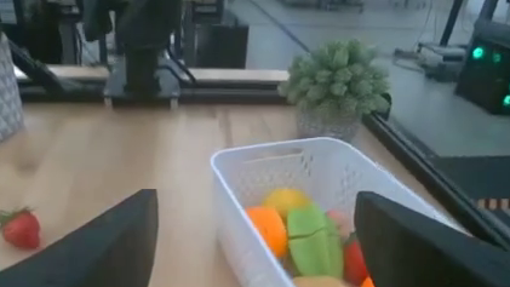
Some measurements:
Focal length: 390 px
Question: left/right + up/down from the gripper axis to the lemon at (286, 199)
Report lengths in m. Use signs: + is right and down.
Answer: [0.054, 0.120]

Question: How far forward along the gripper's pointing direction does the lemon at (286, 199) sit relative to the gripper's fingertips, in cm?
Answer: 24.4

